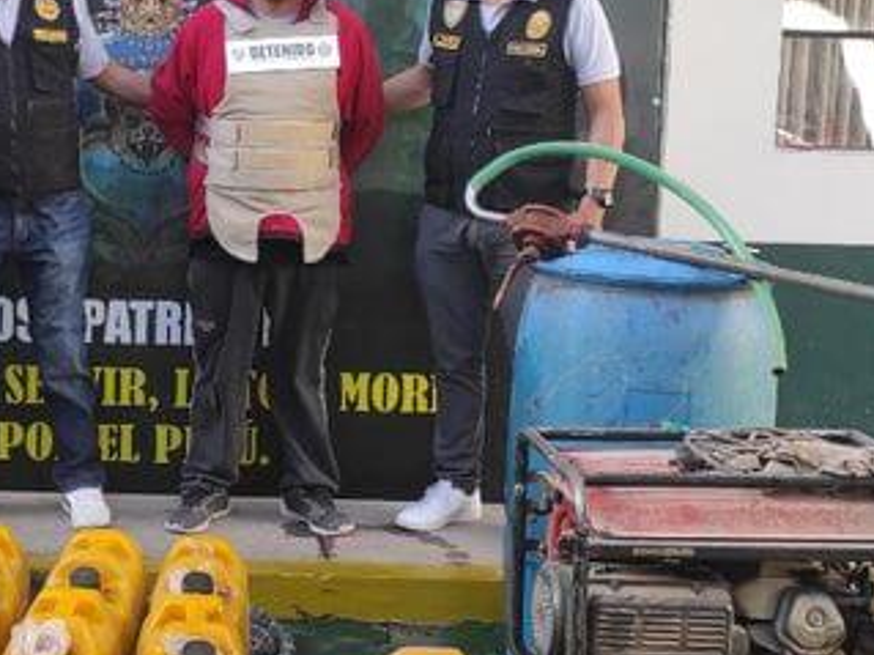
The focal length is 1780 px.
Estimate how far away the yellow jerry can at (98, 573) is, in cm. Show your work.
Edges: (56, 556), (144, 607)
Actual size ≈ 25.1 cm
Size in pixels = sqrt((144 - 56)^2 + (607 - 556)^2) = 102 px
Distance = focal length * actual size / size in pixels = 1780 * 25.1 / 102 = 438.0 cm
